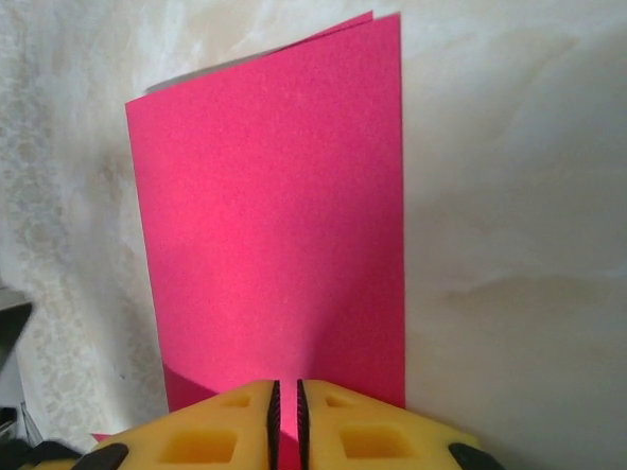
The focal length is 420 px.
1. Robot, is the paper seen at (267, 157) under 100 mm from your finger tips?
yes
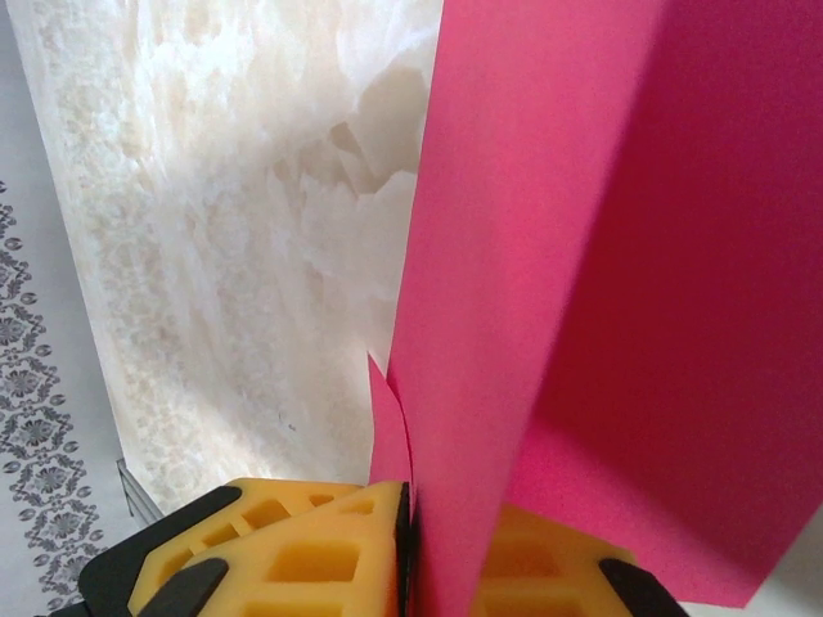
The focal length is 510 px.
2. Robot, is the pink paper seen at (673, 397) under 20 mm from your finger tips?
no
